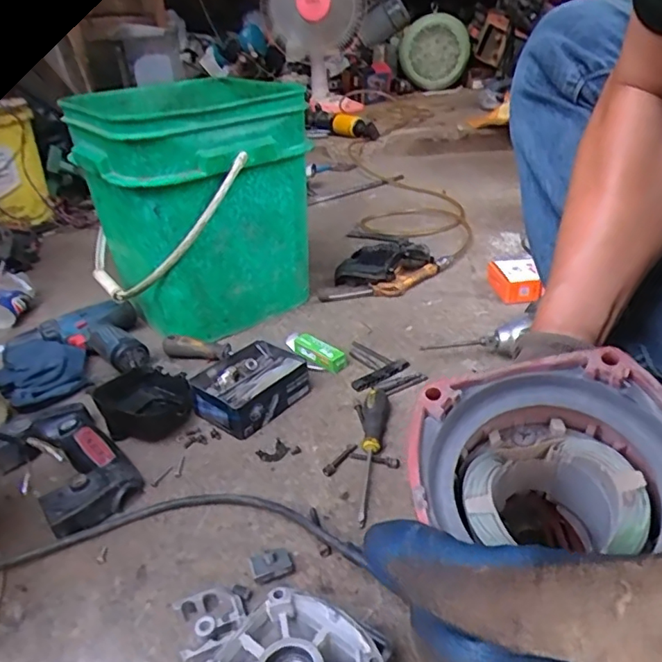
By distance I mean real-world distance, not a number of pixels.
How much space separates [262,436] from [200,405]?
9.2 centimetres

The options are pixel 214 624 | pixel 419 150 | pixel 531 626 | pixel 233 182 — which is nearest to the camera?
pixel 531 626

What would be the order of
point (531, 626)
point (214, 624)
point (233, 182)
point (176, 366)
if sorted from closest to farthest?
point (531, 626) → point (214, 624) → point (233, 182) → point (176, 366)

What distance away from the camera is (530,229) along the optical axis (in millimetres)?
504

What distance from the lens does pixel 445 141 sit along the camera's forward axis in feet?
5.961

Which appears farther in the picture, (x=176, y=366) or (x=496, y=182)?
(x=496, y=182)

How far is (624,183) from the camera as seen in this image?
365 mm

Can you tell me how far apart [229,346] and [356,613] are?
0.443 meters

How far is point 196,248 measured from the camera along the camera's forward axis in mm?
766

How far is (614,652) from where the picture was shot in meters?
0.131

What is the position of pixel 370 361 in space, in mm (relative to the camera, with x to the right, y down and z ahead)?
(56, 43, 774)

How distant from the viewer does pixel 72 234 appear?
154.5 centimetres

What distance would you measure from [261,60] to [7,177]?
4.807ft

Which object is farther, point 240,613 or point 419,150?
point 419,150

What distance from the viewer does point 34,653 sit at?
17.53 inches

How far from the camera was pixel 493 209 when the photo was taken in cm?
130.2

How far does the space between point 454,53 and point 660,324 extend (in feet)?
8.499

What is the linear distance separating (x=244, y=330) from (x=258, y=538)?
1.341 ft

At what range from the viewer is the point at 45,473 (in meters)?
0.616

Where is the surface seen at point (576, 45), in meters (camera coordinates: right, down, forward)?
(0.205, -0.238, 0.453)

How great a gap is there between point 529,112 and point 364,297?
476 mm

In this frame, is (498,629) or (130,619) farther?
(130,619)

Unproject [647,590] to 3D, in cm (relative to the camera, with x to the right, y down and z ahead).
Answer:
(7.7, 6.3, 13.3)
